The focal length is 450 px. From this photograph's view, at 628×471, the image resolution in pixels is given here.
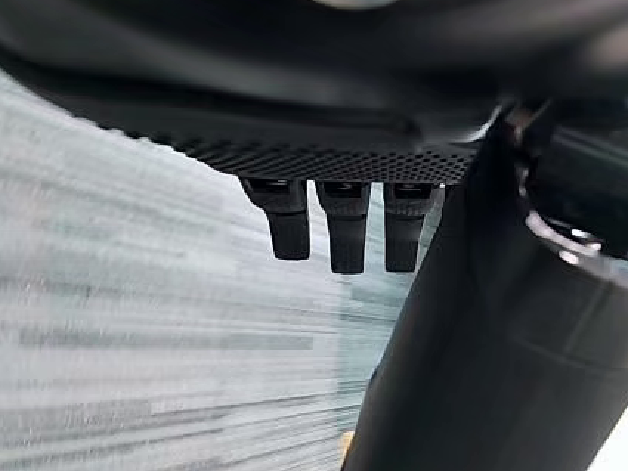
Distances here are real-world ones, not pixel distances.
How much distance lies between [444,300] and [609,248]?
0.027 m

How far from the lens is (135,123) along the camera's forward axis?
72 millimetres

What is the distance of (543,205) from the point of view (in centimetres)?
6.7

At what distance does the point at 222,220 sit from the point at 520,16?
0.820 meters

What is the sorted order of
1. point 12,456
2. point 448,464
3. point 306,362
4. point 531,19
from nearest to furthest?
point 531,19, point 448,464, point 12,456, point 306,362

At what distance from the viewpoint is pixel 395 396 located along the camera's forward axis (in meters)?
0.080

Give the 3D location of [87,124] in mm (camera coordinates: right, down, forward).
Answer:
(-307, -151, 704)

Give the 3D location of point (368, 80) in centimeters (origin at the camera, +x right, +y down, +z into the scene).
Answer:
(0.7, -2.0, 6.1)

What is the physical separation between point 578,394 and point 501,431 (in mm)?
14

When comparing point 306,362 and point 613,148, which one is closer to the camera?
point 613,148

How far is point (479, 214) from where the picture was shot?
6.8 centimetres

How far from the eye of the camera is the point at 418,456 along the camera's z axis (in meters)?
0.076

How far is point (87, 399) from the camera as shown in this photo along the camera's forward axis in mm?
663

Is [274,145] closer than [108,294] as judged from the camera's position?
Yes

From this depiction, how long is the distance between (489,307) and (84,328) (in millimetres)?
701

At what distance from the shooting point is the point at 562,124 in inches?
2.49

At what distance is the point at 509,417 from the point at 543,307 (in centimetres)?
2.0

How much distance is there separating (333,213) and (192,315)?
0.688 m

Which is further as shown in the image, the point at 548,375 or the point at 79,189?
the point at 79,189

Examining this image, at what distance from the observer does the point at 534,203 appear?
67 mm

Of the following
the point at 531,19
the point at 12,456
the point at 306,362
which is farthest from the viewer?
the point at 306,362

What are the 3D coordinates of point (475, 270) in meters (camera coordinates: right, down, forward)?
(0.025, 0.006, 0.067)

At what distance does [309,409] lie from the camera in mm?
960
